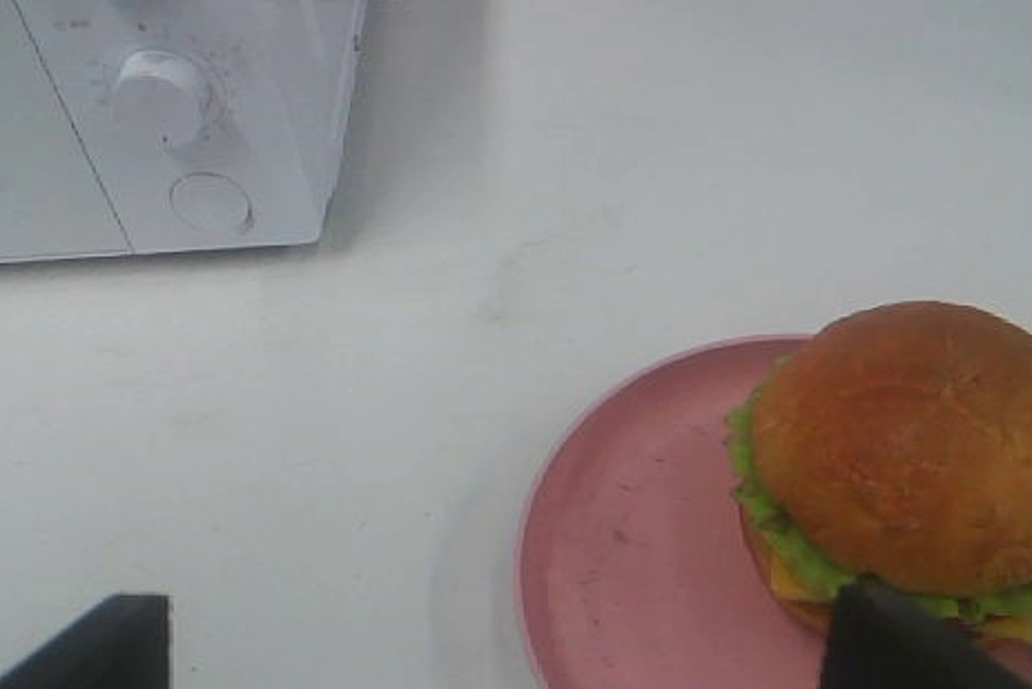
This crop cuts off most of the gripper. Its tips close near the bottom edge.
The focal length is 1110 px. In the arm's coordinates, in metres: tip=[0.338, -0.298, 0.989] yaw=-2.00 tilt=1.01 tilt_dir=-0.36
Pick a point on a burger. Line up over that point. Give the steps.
Burger: at (932, 438)
Going straight down, the gripper lands: below the image
Offset right in the image ≈ 0.113 m
Offset up in the image ≈ 0.132 m
Image right, in the arm's axes = (cos(yaw), sin(yaw)) = (cos(-2.00), sin(-2.00)) = (-0.416, -0.909)
Image up, in the arm's axes = (-sin(yaw), cos(yaw)) = (0.909, -0.416)
Move = offset right × image right + offset up × image up = 0.113 × (-0.416, -0.909) + 0.132 × (0.909, -0.416) = (0.073, -0.158) m
Goal = tip + move = (0.338, -0.298) + (0.073, -0.158) = (0.411, -0.456) m
Distance to move = √(0.073² + (-0.158)²) = 0.174 m
Already lined up (within 0.02 m)? 0.174 ≥ 0.02, so no
